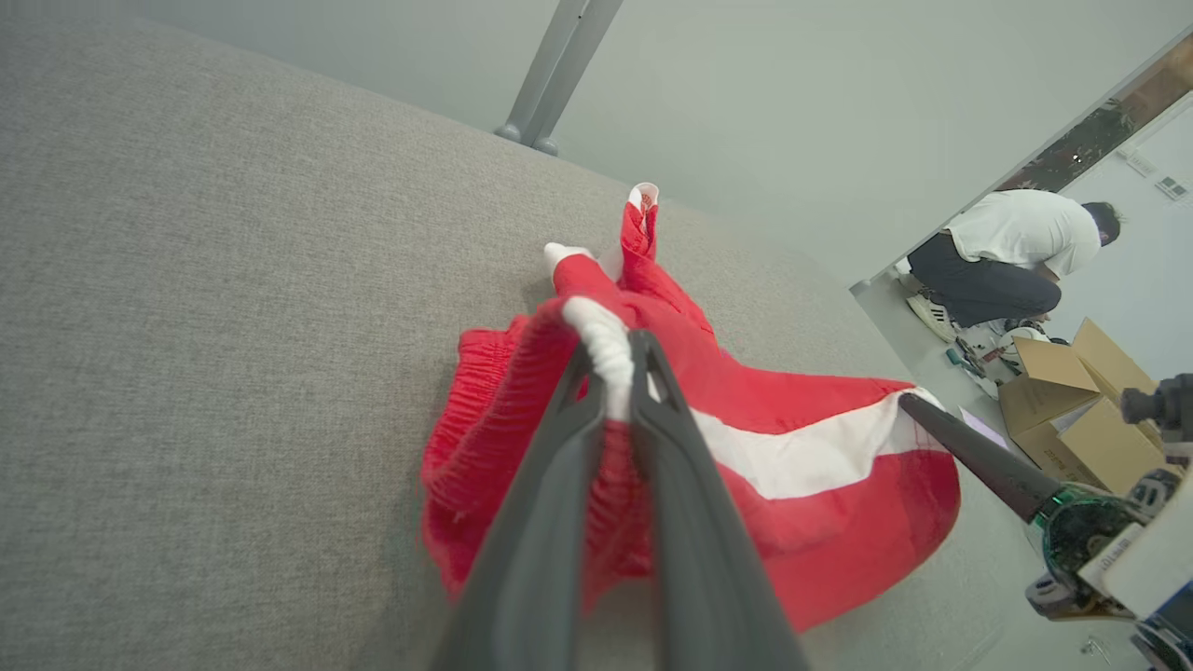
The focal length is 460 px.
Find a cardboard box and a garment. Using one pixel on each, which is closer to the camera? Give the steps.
Cardboard box: pixel (1087, 448), depth ≈ 163.0 cm
Garment: pixel (988, 290), depth ≈ 203.7 cm
Depths: 163.0 < 203.7
Answer: cardboard box
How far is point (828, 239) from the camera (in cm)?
105.5
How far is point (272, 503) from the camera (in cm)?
15.4
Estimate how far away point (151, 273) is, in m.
0.174
